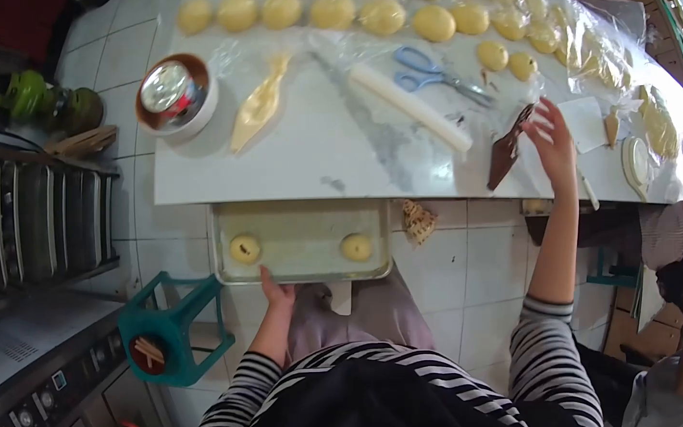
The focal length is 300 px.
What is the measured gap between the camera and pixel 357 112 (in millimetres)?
447

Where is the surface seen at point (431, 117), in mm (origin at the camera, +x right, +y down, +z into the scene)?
(146, -159, 455)

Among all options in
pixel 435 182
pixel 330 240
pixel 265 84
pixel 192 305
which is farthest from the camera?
pixel 192 305

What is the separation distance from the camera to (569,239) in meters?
0.312

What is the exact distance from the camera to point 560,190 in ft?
1.044

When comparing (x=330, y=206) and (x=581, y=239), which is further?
(x=581, y=239)

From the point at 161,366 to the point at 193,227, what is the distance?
636mm

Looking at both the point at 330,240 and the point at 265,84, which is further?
the point at 330,240

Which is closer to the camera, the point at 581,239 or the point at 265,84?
the point at 265,84

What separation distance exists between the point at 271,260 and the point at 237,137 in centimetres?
32.7

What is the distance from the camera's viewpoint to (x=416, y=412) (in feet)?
0.600

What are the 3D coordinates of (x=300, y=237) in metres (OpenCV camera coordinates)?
(-0.090, 0.052, 0.645)

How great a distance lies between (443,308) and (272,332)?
1.078m

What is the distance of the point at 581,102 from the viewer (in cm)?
47.8

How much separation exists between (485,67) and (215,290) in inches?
43.73

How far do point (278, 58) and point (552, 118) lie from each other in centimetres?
41.3

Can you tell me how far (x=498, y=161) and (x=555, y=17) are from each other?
0.434 m

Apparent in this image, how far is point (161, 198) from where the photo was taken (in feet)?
1.367

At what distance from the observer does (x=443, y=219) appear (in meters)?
1.292

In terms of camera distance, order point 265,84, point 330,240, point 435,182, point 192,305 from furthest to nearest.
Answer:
point 192,305 → point 330,240 → point 435,182 → point 265,84

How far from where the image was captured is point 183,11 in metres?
0.375

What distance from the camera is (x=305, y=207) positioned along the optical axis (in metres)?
0.639

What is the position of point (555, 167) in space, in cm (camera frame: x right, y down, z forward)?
(28.3, -6.5, 31.7)
